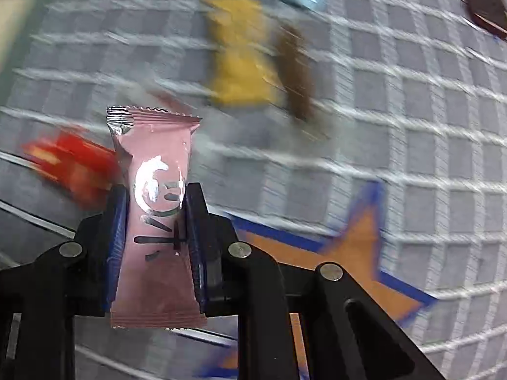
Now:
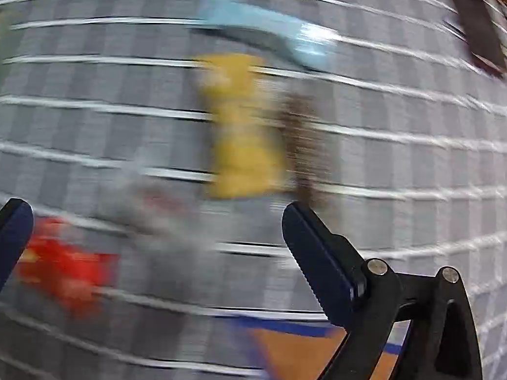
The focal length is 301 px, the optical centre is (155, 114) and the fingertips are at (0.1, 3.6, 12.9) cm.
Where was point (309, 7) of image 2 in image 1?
out of view
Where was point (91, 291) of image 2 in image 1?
[101, 182]
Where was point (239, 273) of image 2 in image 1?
[237, 176]
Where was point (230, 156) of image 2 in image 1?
[230, 74]
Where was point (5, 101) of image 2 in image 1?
[41, 37]
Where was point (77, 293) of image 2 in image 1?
[89, 184]
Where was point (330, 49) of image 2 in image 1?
out of view
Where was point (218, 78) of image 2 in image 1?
[225, 15]
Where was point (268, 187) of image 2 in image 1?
[264, 102]
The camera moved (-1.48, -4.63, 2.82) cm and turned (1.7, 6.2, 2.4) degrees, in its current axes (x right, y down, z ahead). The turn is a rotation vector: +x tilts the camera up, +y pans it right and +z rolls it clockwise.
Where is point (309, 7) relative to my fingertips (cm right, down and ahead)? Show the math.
Same point in image 1: out of view, so can't triangulate
Estimated depth ≈ 20.5 cm
Right of the camera ≈ 12.1 cm
Down from the camera ≈ -8.5 cm
From the fingertips = (right, down, depth) - fingertips = (12.1, -8.5, 20.5) - (0.1, 3.6, 12.9) = (12.0, -12.1, 7.6) cm
Would closing now pinch that exact spot? no
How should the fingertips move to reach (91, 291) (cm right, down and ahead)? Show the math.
Same point in image 1: (101, 182)
Lens distortion: too large to triangulate
Estimated depth ≈ 13.9 cm
Right of the camera ≈ -3.5 cm
Down from the camera ≈ 9.5 cm
From the fingertips = (right, down, depth) - fingertips = (-3.5, 9.5, 13.9) - (0.1, 3.6, 12.9) = (-3.6, 5.9, 1.0) cm
Would closing now pinch that exact spot? no
